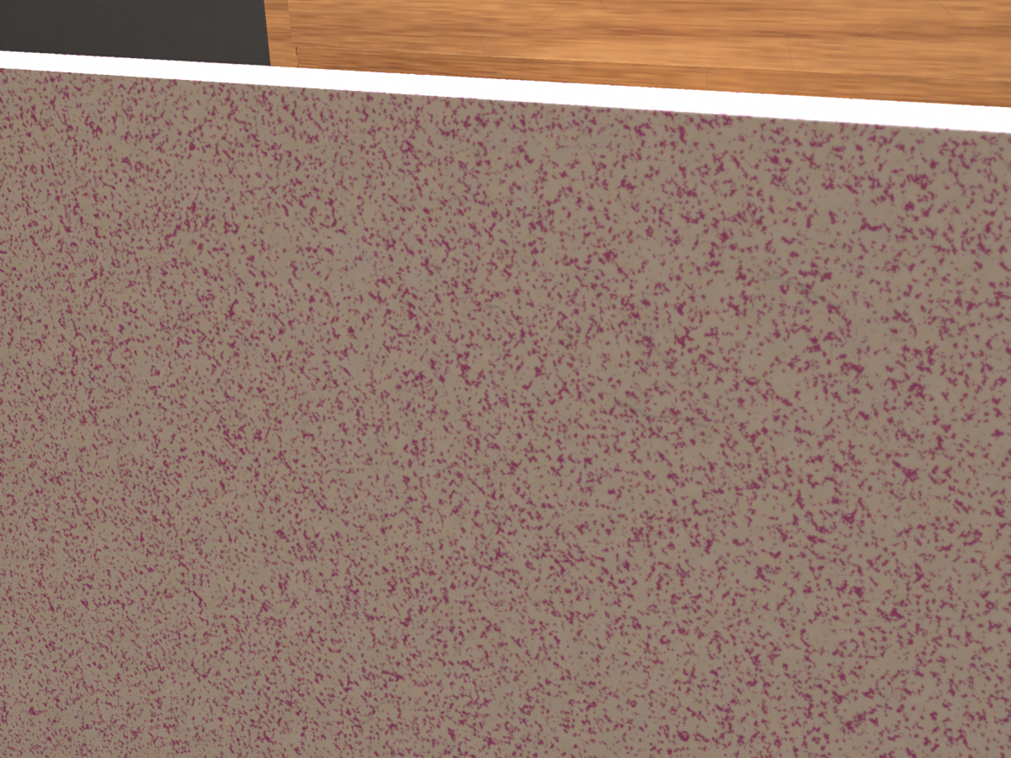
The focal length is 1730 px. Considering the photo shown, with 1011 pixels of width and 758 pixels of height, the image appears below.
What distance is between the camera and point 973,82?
0.631 meters

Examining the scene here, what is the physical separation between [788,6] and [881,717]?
0.380 metres

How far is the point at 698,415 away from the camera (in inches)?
13.38

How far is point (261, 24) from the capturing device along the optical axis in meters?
4.167

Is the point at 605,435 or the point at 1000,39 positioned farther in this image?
the point at 1000,39

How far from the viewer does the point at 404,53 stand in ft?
2.578

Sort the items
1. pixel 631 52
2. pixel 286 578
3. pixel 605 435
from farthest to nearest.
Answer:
pixel 631 52 → pixel 286 578 → pixel 605 435

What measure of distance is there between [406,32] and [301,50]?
0.078 m

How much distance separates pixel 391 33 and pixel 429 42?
0.071 ft

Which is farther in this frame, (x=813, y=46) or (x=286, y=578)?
(x=813, y=46)

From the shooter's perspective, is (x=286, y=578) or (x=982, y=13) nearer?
(x=286, y=578)

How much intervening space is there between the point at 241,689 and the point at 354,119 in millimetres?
164

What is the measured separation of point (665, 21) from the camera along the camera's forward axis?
0.686 m

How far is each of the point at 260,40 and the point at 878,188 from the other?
4.015 m

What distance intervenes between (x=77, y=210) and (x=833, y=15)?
12.81 inches

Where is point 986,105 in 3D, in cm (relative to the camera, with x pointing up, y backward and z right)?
(10.0, -63.1, 17.6)

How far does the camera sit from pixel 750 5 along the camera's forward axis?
662 mm

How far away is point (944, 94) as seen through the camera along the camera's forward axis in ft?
2.097

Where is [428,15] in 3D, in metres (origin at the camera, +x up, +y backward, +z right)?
(0.159, -0.756, -0.034)

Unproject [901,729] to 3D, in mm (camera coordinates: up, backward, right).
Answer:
(-68, -334, 77)

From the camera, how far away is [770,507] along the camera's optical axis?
336mm

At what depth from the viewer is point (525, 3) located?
28.50 inches

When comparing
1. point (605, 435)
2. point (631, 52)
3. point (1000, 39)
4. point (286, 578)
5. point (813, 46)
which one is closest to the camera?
point (605, 435)
